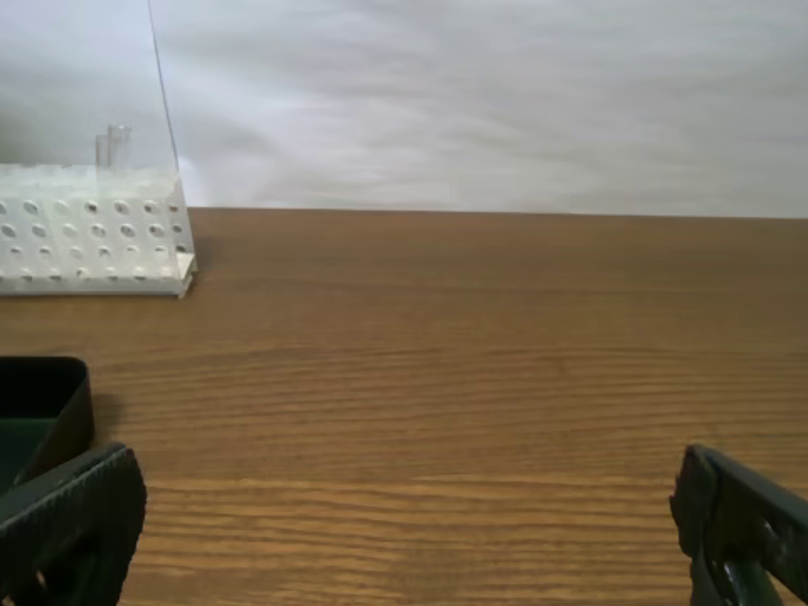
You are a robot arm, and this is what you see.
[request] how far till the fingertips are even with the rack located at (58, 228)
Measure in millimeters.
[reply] 329
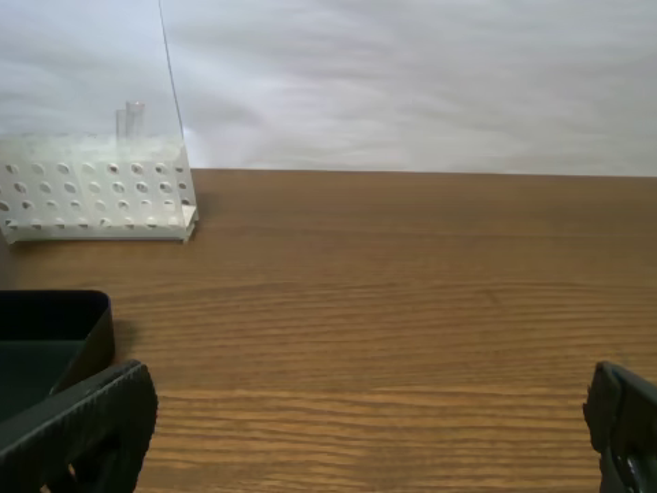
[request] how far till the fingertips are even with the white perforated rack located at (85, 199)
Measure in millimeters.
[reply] 330
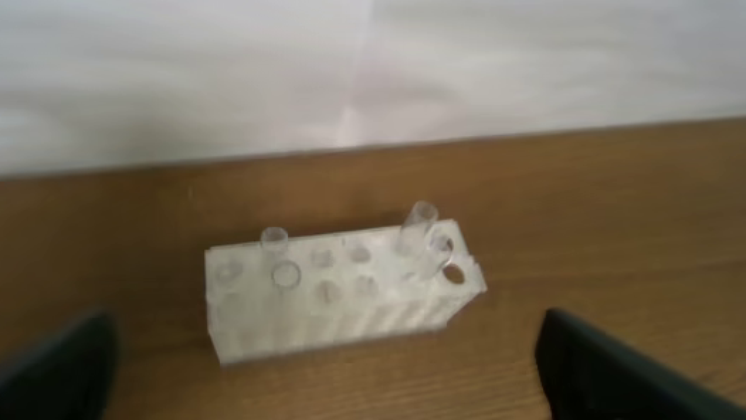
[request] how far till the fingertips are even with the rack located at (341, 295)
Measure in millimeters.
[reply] 158
